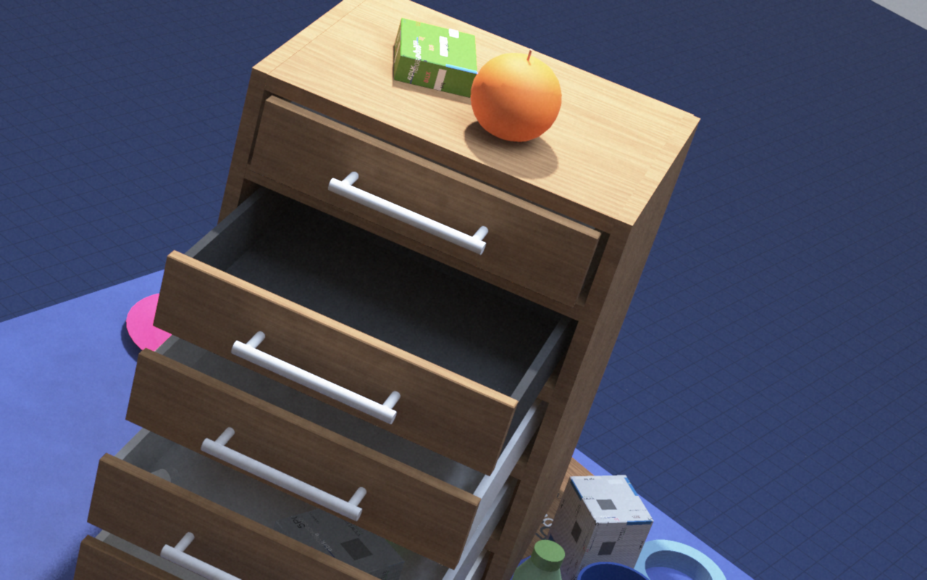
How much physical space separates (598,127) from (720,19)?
428.2cm

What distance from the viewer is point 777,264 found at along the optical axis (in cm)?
445.1

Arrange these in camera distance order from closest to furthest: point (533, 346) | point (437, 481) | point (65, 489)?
point (437, 481) < point (533, 346) < point (65, 489)

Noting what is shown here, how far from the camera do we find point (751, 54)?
5.61 meters

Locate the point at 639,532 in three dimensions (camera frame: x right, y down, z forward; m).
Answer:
(0.176, 0.241, 1.751)

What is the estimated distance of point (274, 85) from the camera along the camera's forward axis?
154.9 cm

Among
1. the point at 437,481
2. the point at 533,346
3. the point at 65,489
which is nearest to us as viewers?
the point at 437,481

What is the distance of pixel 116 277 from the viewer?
3.63m

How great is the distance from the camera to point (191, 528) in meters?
1.51

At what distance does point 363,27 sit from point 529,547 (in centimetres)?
57.5

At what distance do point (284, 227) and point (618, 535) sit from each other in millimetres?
448

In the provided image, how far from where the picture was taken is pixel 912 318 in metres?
4.40

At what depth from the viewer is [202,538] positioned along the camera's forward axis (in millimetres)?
1512

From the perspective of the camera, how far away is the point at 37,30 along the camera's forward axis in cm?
444.3

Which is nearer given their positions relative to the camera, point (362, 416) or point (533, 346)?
point (362, 416)

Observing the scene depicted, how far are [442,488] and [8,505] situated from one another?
0.49 metres

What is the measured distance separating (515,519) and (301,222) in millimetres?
352

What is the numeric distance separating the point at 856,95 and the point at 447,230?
4.28 meters

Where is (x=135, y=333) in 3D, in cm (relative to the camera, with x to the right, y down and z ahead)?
(-36.6, 4.9, 196.5)

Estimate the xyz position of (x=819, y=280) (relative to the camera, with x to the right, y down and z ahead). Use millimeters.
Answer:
(898, -23, 4439)

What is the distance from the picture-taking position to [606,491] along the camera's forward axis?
176.6 centimetres

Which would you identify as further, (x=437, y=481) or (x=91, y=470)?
(x=91, y=470)
